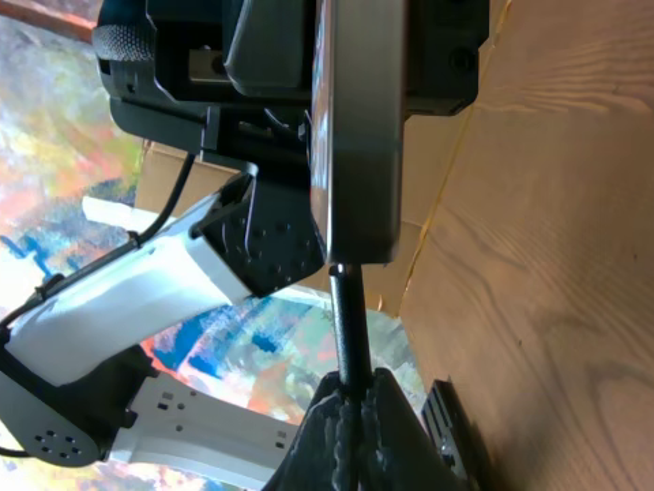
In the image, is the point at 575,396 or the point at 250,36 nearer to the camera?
the point at 250,36

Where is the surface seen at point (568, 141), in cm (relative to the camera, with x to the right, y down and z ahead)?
(27.0, -11.6, 47.8)

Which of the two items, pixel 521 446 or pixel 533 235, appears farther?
pixel 533 235

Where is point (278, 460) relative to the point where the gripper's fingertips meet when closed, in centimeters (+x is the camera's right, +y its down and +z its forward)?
(-4.6, 15.4, 29.5)

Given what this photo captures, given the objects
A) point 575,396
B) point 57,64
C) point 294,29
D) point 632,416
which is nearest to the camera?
point 294,29

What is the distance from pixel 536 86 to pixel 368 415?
644 mm

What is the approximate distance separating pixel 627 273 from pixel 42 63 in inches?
38.75

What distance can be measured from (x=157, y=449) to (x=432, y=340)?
1.578 ft

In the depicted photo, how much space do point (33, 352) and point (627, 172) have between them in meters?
0.49

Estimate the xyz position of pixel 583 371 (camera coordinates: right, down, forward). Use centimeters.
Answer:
(21.6, 10.6, 36.0)

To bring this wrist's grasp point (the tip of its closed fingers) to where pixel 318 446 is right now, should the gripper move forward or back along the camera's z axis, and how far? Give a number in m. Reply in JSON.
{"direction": "back", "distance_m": 0.027}

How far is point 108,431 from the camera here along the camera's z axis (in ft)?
1.16

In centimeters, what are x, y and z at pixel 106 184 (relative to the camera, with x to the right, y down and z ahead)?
(-44.3, -12.3, 90.7)

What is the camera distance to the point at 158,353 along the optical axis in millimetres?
1020

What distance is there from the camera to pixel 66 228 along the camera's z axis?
36.69 inches

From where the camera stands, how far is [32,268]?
955mm

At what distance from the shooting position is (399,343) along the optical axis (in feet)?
3.32

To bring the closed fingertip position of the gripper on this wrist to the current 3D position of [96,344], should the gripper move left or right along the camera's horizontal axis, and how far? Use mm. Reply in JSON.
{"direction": "left", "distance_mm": 168}

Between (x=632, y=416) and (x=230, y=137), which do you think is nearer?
(x=230, y=137)

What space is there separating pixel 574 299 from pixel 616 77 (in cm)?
22.6

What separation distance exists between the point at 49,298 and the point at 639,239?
1.463 ft

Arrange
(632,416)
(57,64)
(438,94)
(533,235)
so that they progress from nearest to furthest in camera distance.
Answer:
1. (438,94)
2. (632,416)
3. (533,235)
4. (57,64)

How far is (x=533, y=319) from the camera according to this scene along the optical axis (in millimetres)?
456

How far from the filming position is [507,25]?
780 mm

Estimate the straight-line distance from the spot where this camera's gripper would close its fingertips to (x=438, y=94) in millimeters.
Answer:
94

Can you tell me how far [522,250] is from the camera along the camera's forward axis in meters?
0.52

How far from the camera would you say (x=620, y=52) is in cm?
42.5
